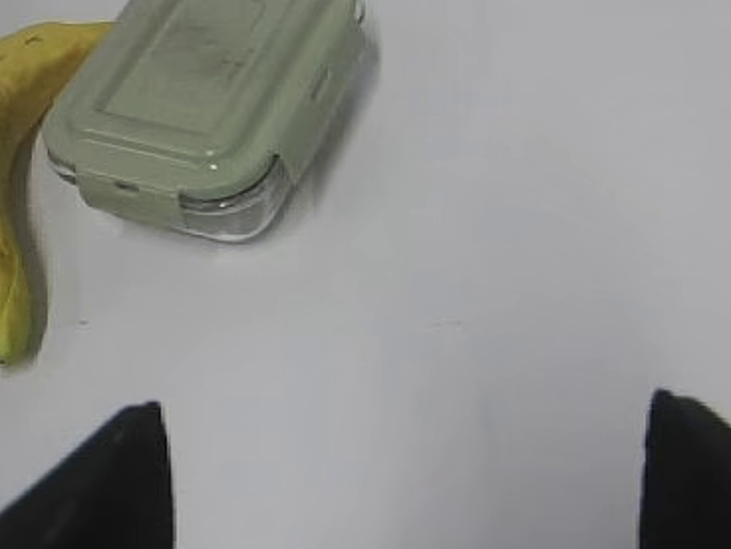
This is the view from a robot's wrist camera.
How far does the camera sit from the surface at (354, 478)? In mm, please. 359 mm
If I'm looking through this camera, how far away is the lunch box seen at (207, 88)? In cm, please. 40.0 cm
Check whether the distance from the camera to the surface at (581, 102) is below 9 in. no
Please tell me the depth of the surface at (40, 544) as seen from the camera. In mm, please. 87 mm
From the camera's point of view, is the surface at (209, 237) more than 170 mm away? yes
